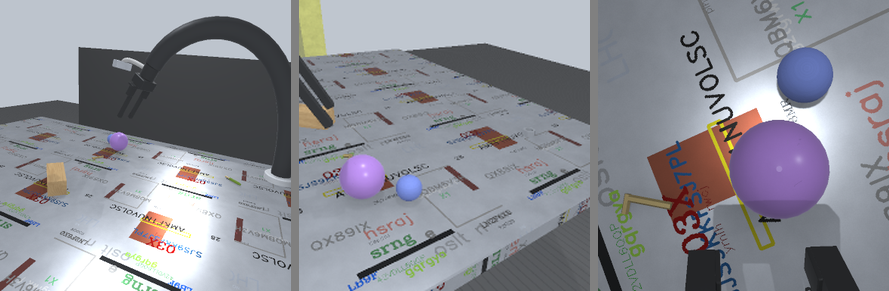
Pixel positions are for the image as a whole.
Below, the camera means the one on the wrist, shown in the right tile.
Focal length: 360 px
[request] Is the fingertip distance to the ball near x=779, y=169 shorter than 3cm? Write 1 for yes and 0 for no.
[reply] 0
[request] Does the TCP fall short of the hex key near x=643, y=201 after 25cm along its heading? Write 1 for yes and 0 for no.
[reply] 0
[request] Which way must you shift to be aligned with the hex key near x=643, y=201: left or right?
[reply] Left, I think.
